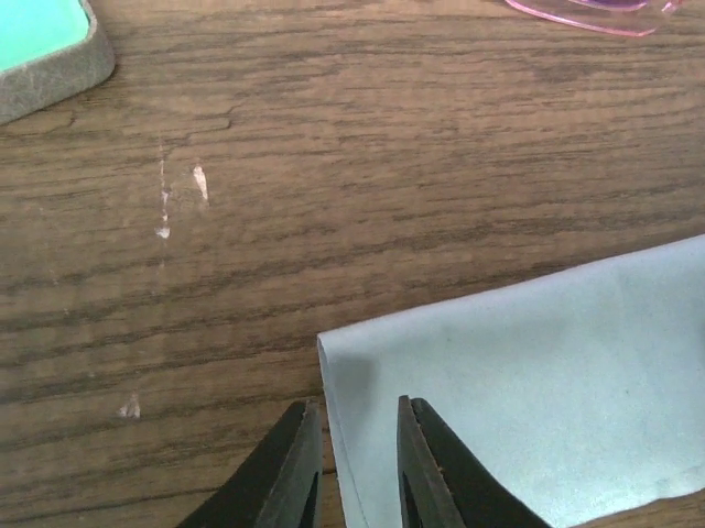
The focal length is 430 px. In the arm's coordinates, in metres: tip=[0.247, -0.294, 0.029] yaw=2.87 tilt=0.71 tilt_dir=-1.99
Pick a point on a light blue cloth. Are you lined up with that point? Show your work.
Light blue cloth: at (566, 376)
Spot straight below the gripper: (351, 419)
Offset right in the image ≈ 0.058 m
Offset up in the image ≈ 0.010 m
Image right, in the arm's axes = (cos(yaw), sin(yaw)) = (cos(2.87), sin(2.87)) = (-0.963, 0.268)
Image up, in the arm's axes = (-sin(yaw), cos(yaw)) = (-0.268, -0.963)
Move = offset right × image right + offset up × image up = 0.058 × (-0.963, 0.268) + 0.010 × (-0.268, -0.963) = (-0.059, 0.006) m
Goal = tip + move = (0.247, -0.294) + (-0.059, 0.006) = (0.188, -0.288) m
Length of the move = √((-0.059)² + 0.006²) = 0.059 m
Lined up (within 0.02 m)? 0.059 ≥ 0.02, so no
